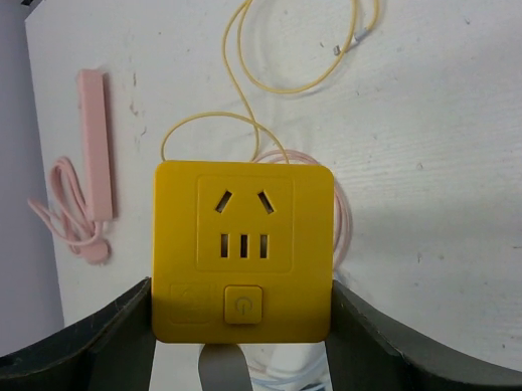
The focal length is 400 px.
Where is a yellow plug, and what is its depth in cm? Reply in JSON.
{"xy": [242, 231], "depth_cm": 12.6}
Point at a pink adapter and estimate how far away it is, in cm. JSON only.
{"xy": [93, 210], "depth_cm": 52.8}
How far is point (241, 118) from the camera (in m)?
0.380
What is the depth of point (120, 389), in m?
0.099
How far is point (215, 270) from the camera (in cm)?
12.5
